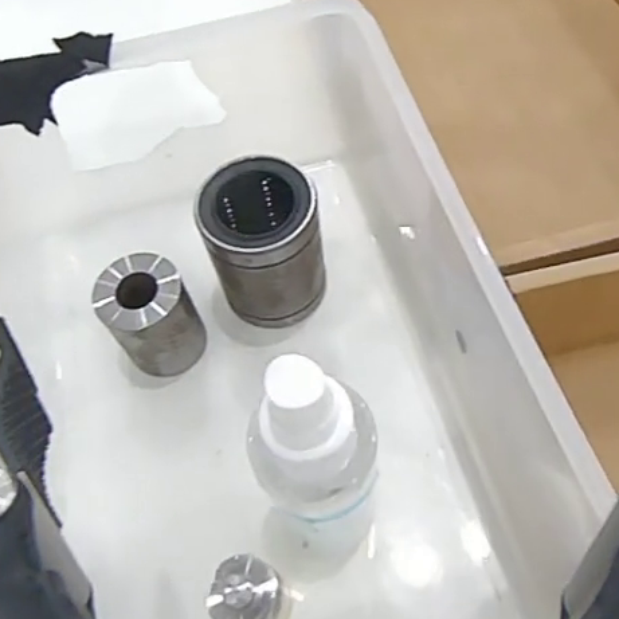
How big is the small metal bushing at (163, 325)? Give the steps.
Actual span ≈ 6.0 cm
Opposite edges: (113, 262), (194, 364)
Span in the image = sqrt((194 - 113)^2 + (364 - 262)^2) = 130 px
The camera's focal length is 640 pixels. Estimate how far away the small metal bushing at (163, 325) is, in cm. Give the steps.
Depth = focal length * actual span / span in the image = 640 * 6.0 / 130 = 29.5 cm
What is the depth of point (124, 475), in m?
0.28
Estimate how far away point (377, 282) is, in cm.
33.3
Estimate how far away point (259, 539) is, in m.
0.27
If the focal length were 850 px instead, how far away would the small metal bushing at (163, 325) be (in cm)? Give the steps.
Depth = focal length * actual span / span in the image = 850 * 6.0 / 130 = 39.2 cm
